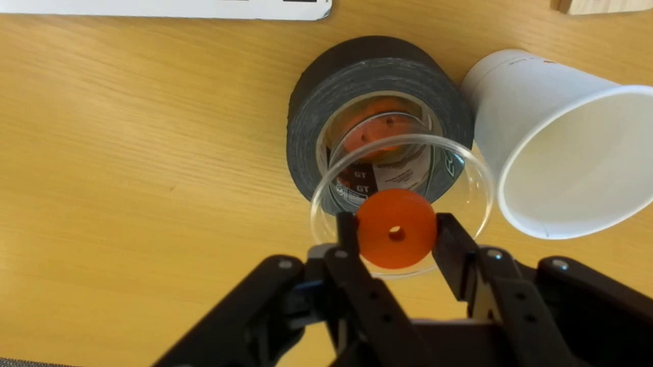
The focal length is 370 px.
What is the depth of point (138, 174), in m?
0.297
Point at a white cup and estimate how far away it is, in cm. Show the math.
Position in the image: (520, 102)
Endpoints: (557, 63), (557, 239)
Span in pixels = 239 - 63 = 176 px
Actual span ≈ 9.5 cm
Distance = focal length × actual span / span in pixels = 370 × 9.5 / 176 = 20.0 cm
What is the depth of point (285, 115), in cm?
27.4
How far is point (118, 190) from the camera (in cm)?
30.4
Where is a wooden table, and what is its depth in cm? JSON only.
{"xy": [128, 128], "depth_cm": 27.3}
